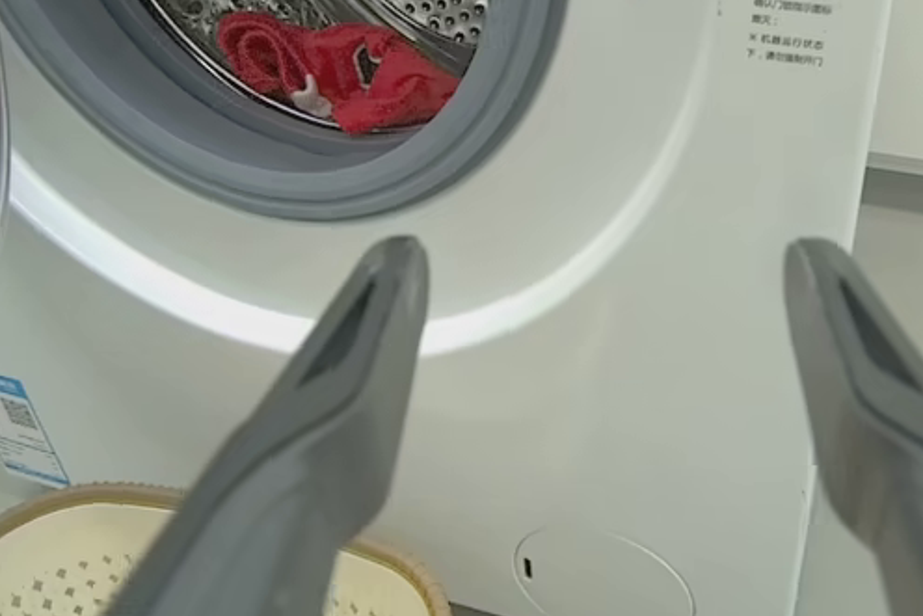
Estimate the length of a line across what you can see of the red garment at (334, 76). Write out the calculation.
Actual size ≈ 5.3 cm
Endpoints: (330, 117), (341, 25)
Size in the image = √((341 - 330)² + (117 - 25)²) = 93 px
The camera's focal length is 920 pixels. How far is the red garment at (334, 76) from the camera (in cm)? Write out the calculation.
Depth = focal length · actual size / size in the image = 920 · 5.3 / 93 = 52.4 cm
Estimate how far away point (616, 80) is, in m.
0.361
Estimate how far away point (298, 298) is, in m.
0.475
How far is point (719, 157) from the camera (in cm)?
34.4
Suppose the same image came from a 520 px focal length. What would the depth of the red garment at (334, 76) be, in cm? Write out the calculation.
Depth = focal length · actual size / size in the image = 520 · 5.3 / 93 = 29.6 cm
